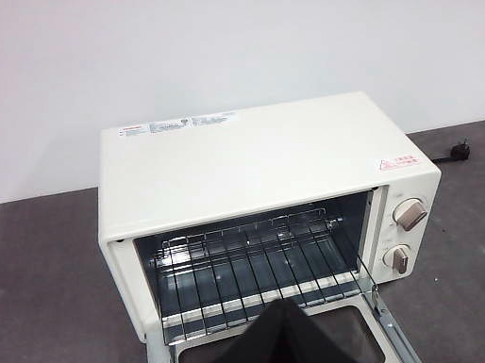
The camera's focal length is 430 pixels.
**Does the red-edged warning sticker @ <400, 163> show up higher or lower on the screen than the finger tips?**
Higher.

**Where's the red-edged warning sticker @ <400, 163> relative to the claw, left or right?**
Right.

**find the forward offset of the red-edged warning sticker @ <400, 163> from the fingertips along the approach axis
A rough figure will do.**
36 centimetres.

